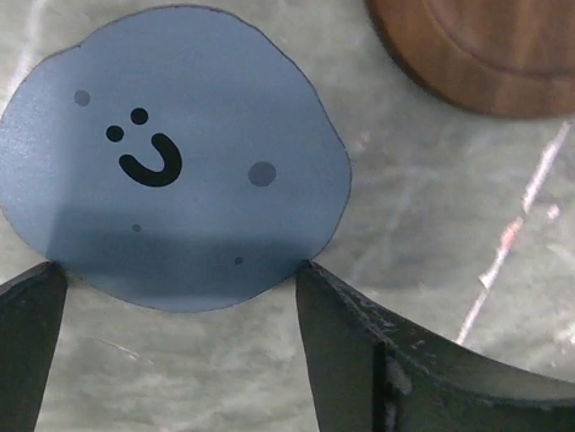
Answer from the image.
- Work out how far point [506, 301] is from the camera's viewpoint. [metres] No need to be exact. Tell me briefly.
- The estimated depth of point [506, 301] from the camera is 0.17 metres.
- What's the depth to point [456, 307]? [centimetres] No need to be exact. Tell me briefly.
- The camera sees point [456, 307] at a depth of 17 centimetres.
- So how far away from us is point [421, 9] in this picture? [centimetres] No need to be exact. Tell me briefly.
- The camera is separated from point [421, 9] by 12 centimetres.
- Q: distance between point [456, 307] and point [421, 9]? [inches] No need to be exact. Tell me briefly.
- A straight line from point [456, 307] to point [421, 9] would be 4 inches long.
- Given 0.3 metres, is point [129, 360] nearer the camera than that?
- yes
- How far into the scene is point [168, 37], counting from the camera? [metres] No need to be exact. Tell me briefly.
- The z-distance from the camera to point [168, 37] is 0.12 metres.
